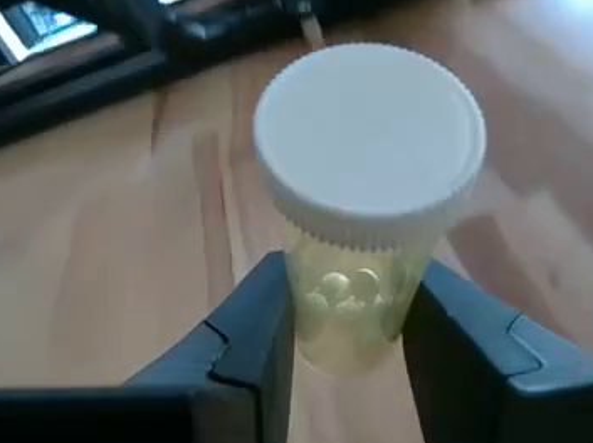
Q1. I want to know how far the white cap at pixel (370, 141) is from the camera. Answer in centimetres. Round it.
A1. 6 cm.

